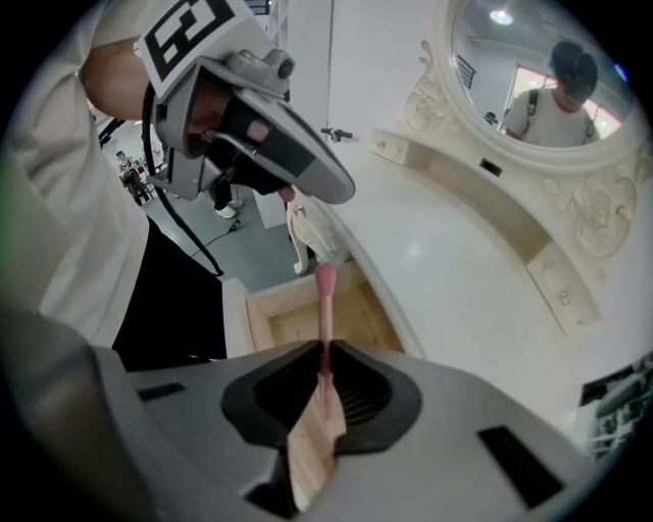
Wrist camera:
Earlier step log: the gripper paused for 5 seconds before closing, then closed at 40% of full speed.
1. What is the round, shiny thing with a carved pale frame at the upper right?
It is a mirror, and it shows the reflection of a person in a cap.
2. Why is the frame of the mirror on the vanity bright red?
The mirror's frame isn't red; it is white or cream.
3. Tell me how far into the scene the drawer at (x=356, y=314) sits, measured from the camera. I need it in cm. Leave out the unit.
25.6
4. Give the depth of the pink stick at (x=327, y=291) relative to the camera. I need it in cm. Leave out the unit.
12.4
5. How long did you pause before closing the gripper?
I paused for 5 seconds before closing the gripper.
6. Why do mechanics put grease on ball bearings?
Grease reduces friction and wear between the moving parts and helps keep out dirt and moisture.
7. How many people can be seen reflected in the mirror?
One person can be seen reflected in the mirror.
